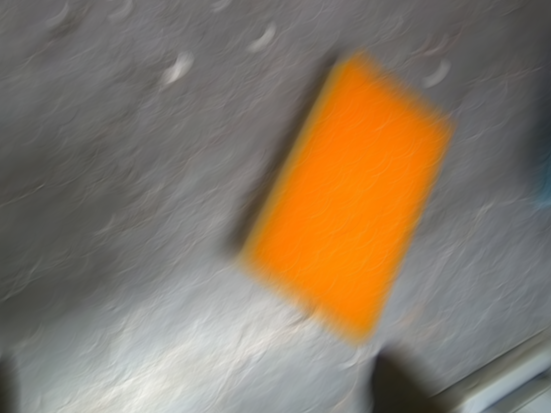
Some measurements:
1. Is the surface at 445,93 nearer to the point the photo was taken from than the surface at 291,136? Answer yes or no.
No.
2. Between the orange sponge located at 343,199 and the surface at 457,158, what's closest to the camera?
orange sponge located at 343,199
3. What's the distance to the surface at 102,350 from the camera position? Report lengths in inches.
7.8
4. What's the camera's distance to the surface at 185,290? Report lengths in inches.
8.5
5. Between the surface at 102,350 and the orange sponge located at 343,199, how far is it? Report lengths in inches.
5.1
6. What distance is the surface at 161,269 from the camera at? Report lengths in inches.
8.3
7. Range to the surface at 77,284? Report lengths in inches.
7.6
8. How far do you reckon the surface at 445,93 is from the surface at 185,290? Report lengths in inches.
7.4
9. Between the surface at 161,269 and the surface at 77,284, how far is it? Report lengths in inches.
1.5
